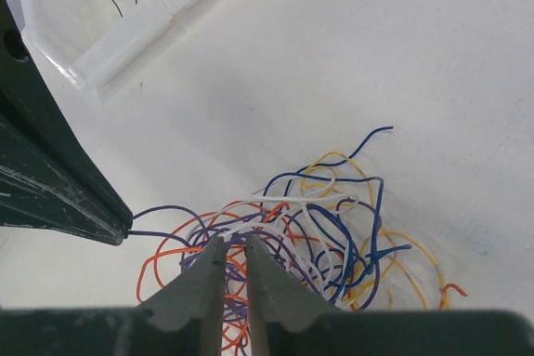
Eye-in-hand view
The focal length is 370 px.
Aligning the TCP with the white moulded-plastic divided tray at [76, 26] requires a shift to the left.
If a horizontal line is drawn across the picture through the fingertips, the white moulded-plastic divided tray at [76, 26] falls above it.
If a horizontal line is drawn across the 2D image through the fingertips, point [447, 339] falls below it.
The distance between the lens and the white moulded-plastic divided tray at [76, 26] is 42.1 cm.
